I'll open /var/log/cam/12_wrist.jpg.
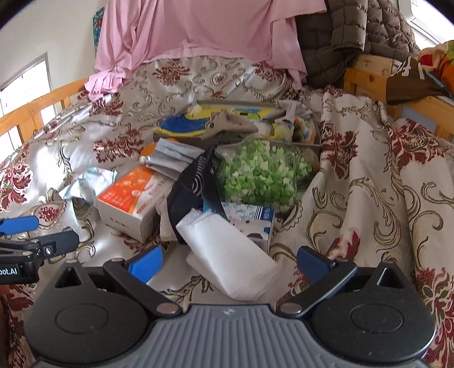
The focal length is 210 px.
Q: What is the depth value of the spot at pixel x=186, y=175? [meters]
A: Approx. 0.272 m.
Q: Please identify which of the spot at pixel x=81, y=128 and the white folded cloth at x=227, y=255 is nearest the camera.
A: The white folded cloth at x=227, y=255.
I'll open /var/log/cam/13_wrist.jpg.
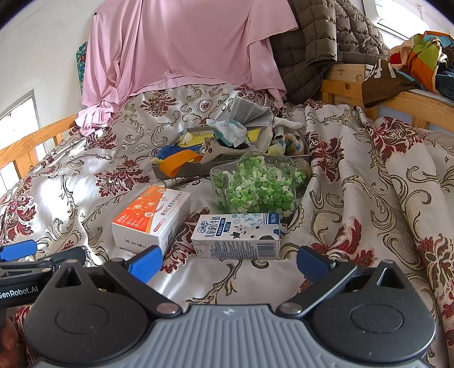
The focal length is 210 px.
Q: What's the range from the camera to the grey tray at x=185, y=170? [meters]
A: Approx. 0.429 m.
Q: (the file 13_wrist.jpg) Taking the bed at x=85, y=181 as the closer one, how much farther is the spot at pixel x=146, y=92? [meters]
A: Approx. 0.427 m.
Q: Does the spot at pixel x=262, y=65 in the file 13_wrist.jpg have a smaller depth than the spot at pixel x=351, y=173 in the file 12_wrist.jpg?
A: No.
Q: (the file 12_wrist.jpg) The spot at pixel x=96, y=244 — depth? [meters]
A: Approx. 0.221 m.
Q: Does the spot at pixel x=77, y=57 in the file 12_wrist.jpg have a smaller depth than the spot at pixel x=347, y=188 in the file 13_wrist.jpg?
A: No.
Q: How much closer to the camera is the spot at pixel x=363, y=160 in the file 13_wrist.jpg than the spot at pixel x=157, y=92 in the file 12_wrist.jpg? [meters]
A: 0.290 m.
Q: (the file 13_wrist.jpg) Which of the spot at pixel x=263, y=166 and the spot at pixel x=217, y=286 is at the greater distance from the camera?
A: The spot at pixel x=263, y=166.
